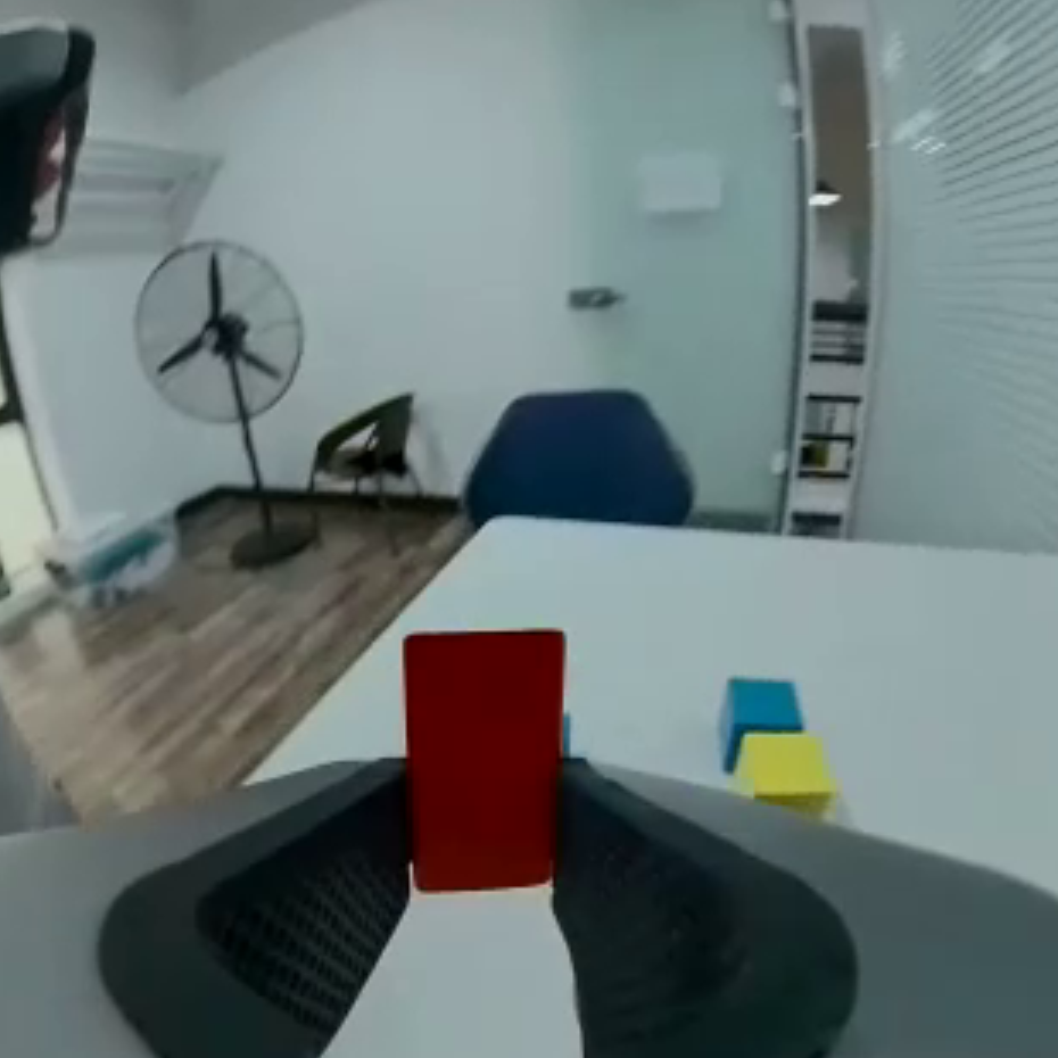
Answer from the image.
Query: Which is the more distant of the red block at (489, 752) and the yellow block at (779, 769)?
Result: yellow block
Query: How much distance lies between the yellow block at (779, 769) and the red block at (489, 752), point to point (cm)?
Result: 13.4
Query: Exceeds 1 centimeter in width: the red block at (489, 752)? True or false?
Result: true
